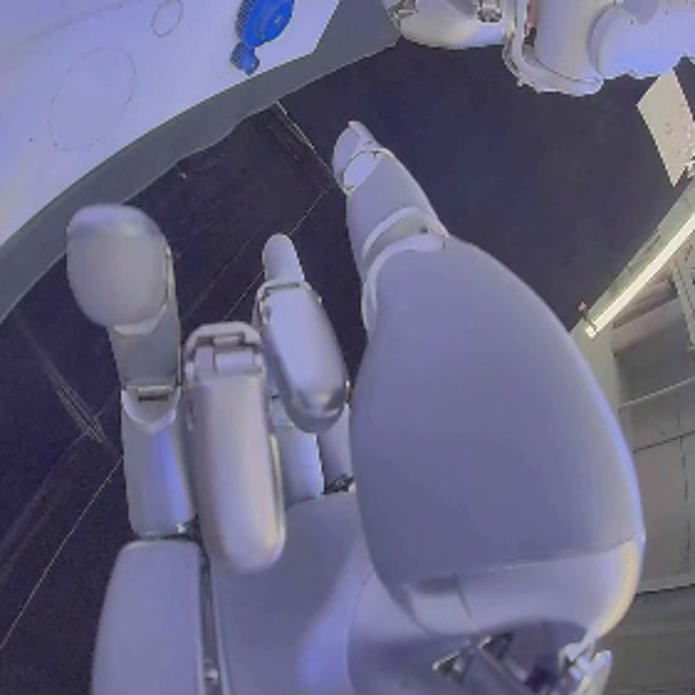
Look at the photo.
- So how much further back is the spot at [204, 194] than the spot at [162, 157], then?
(A) 0.25 m
(B) 0.82 m
(C) 0.45 m
- C
- I'm trying to tell which is farther from the camera, the spot at [298, 33] or the spot at [105, 468].
(A) the spot at [105, 468]
(B) the spot at [298, 33]
- A
- Tell me how far it is between the spot at [540, 127] and the spot at [152, 16].
(A) 0.74 m
(B) 1.06 m
- B
- How far do you reckon the spot at [162, 157] is from the spot at [298, 33]?
(A) 0.31 m
(B) 0.19 m
- B
- From where this photo was taken, how far away is the spot at [540, 127]?
(A) 1.57 m
(B) 0.82 m
- B
- Is the spot at [152, 16] farther from the camera than the spot at [530, 129]?
(A) Yes
(B) No
- B
